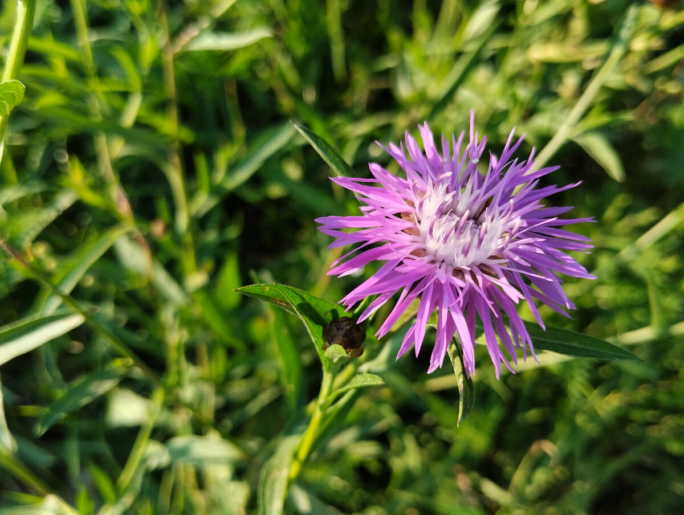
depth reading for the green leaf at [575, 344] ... 10.0 cm.
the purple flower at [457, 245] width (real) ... 4.3 cm.
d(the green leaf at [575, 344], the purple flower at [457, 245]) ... 2.5 cm.
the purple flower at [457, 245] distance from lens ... 9.6 cm.
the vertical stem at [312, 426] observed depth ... 11.0 cm.
